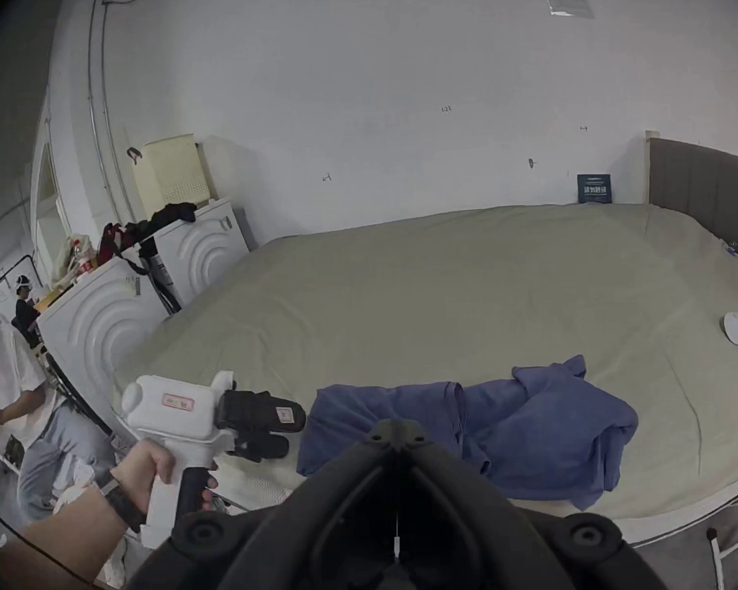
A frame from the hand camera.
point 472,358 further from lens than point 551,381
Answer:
yes
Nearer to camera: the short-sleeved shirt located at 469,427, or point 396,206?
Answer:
That's the short-sleeved shirt located at 469,427.
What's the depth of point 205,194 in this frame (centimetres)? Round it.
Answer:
That's 150 cm.
